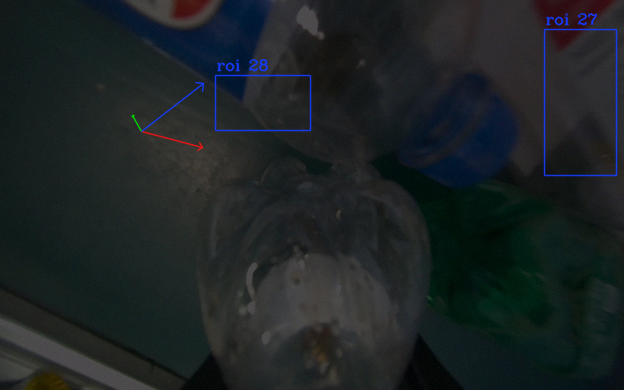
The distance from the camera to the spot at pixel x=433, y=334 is 14 cm.
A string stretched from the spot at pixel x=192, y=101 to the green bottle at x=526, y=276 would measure 13 cm.
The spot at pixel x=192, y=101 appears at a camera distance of 9 cm.
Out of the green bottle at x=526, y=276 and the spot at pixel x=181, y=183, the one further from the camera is the spot at pixel x=181, y=183.
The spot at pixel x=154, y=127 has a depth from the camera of 9 cm.
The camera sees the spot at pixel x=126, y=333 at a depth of 11 cm.
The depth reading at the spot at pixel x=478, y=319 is 8 cm.
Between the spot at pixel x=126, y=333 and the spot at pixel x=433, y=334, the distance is 18 cm.
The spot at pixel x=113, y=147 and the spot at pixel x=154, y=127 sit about 2 cm from each other.
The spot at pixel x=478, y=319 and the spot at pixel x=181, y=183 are 13 cm apart.
